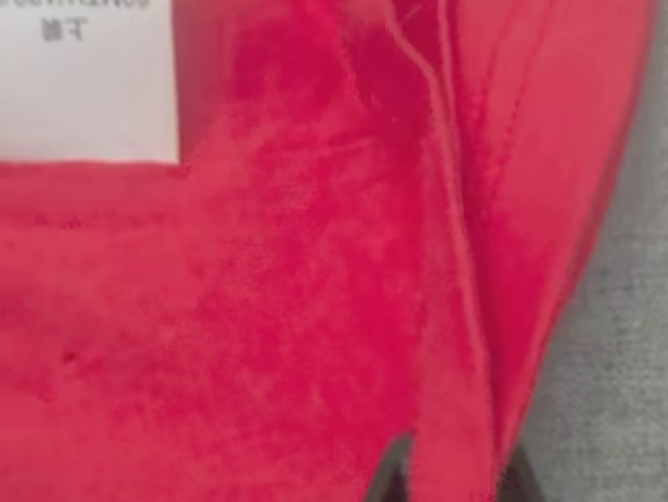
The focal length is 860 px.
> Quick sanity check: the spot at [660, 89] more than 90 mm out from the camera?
Yes.
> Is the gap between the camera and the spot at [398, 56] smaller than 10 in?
Yes.
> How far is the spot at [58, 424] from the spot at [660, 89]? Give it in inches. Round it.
The direct distance between the spot at [58, 424] and the spot at [660, 89] works out to 4 in.
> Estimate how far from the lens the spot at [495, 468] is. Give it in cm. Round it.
Seen from the camera, the spot at [495, 468] lies at a depth of 9 cm.
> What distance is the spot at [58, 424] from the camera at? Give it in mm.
The range from the camera to the spot at [58, 424] is 120 mm.
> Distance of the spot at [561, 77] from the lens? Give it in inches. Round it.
The z-distance from the camera to the spot at [561, 77] is 5 in.
